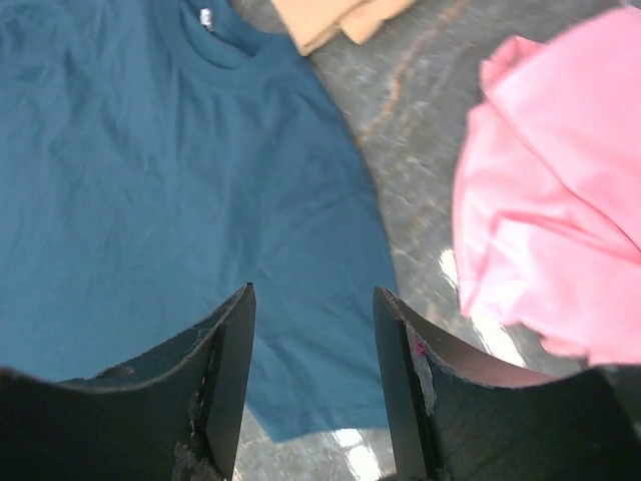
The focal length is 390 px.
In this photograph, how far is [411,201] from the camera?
0.340 m

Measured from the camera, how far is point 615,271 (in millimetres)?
266

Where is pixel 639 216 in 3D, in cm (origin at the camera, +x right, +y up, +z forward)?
(22.1, 1.7, 26.7)

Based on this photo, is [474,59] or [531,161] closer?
[531,161]

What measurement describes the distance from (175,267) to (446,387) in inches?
14.48

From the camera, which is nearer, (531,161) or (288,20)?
(531,161)

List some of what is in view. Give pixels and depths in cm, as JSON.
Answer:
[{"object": "teal sleeve", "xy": [315, 356], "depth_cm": 36.1}, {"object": "tan shirt", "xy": [331, 18], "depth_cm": 33.0}]

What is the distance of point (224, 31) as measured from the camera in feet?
1.254

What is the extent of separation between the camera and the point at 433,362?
0.259 feet

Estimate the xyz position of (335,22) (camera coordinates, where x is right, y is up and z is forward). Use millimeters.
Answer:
(14, 188, 333)

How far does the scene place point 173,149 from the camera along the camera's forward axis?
1.299 ft

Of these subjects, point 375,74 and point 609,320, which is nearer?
point 609,320

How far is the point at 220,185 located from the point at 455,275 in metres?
0.233

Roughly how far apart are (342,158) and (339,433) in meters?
0.250

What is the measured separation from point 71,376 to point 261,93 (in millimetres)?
365

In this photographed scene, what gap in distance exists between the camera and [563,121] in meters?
0.283

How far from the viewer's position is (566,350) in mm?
300

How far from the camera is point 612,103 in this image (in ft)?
0.896
